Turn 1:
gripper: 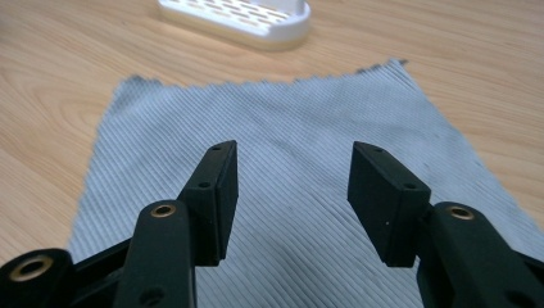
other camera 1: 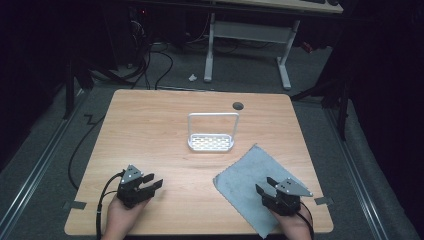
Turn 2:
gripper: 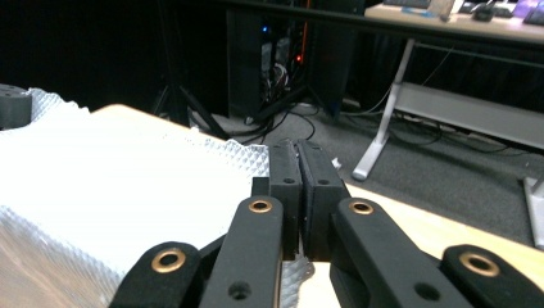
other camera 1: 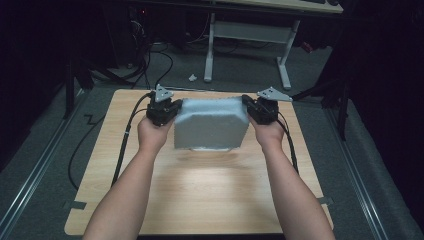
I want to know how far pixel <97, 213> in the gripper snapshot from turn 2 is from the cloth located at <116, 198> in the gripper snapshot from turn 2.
1.3 cm
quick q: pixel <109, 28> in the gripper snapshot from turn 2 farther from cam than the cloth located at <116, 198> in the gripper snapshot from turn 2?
yes
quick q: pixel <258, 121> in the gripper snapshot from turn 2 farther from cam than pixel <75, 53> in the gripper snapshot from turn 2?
yes
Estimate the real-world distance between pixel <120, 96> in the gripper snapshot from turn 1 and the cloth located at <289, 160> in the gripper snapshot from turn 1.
13.4 cm
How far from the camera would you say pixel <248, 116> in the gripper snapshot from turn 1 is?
19.4 cm
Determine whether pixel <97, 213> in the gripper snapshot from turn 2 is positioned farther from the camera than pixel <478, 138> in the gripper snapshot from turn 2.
no
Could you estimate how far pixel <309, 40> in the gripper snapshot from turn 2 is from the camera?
181.0 cm
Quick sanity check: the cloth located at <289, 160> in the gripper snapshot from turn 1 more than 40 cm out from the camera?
no
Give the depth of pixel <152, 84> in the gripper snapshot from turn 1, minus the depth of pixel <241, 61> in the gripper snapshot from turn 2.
-133.3 cm
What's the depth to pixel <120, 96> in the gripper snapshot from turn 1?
20.4 cm
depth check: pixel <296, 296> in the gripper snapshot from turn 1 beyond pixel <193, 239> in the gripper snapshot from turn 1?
yes
